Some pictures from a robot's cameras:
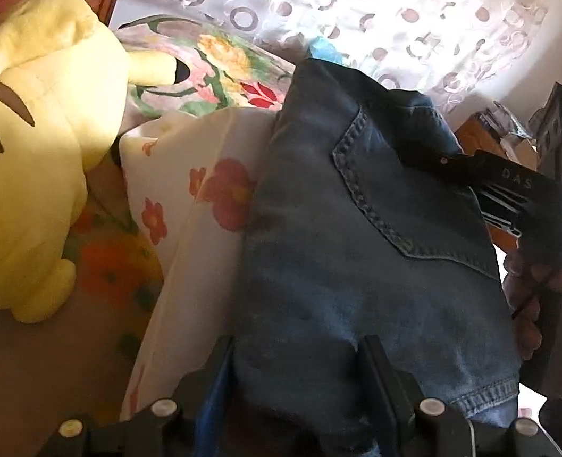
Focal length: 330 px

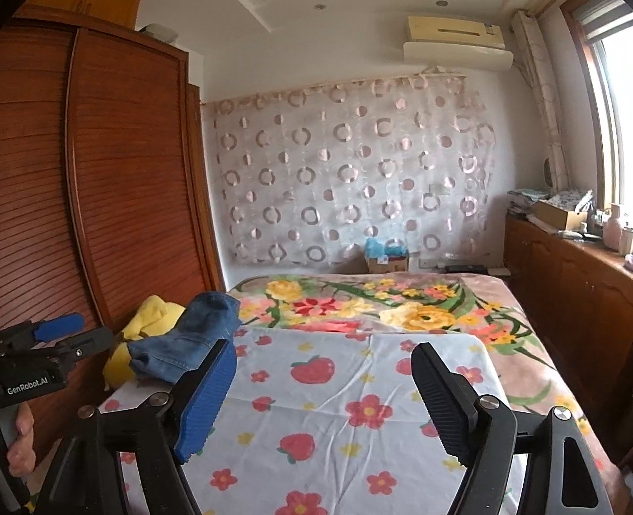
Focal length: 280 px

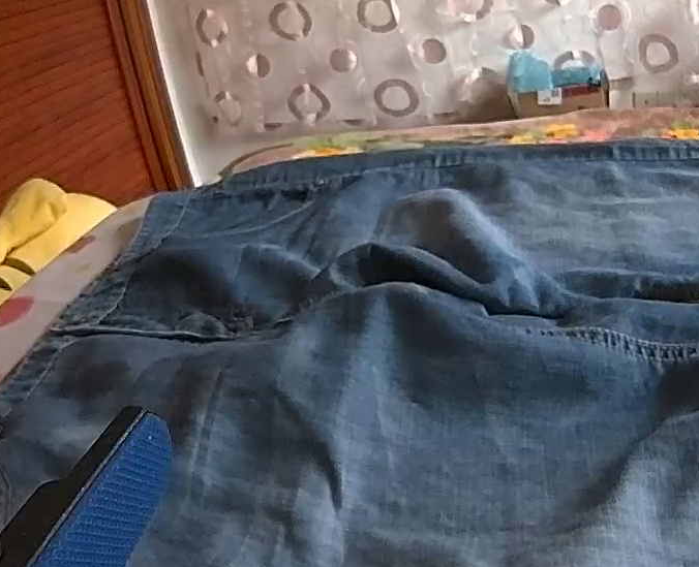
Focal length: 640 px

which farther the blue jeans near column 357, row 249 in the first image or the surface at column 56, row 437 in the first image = the blue jeans near column 357, row 249 in the first image
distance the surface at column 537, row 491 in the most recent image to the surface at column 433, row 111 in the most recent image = 209.5 cm
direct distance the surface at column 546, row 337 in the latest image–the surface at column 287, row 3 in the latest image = 213.2 cm
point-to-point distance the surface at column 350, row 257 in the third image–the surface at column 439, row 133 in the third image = 122.6 cm
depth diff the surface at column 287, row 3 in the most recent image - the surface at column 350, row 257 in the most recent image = 176.0 cm
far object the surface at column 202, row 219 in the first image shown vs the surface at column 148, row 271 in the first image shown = the surface at column 148, row 271 in the first image shown
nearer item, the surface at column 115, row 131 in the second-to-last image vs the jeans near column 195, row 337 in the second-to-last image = the jeans near column 195, row 337 in the second-to-last image
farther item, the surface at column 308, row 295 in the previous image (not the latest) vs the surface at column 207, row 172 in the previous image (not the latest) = the surface at column 207, row 172 in the previous image (not the latest)
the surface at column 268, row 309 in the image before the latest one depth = 129.3 cm
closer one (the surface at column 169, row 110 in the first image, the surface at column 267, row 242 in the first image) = the surface at column 267, row 242 in the first image
